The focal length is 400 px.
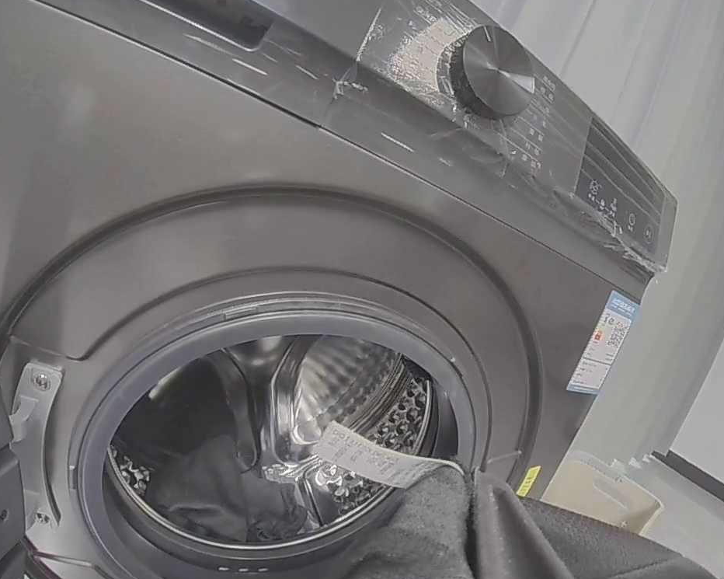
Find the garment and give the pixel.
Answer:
(598, 569)

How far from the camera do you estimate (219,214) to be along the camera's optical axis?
0.218 meters

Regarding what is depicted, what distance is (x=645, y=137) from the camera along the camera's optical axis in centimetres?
101.7

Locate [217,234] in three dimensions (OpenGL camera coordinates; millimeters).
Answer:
(-81, 29, -222)

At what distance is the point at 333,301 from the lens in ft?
0.839

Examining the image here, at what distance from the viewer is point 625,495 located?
74.9cm

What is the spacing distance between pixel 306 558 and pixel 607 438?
5.263ft

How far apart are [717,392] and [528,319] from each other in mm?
2394

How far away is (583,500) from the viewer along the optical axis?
82.2 centimetres

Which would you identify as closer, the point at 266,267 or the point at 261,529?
the point at 266,267

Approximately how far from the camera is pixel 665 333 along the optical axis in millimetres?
1422

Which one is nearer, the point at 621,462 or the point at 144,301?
the point at 144,301

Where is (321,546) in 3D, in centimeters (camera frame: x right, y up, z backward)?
(-5.3, -27.8, -40.5)

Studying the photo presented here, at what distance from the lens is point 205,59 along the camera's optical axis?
18.1 centimetres

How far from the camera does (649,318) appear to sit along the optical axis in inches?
52.27

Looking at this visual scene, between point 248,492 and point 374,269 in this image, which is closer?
point 374,269

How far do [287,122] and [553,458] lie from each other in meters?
0.413

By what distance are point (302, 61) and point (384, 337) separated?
0.175 metres
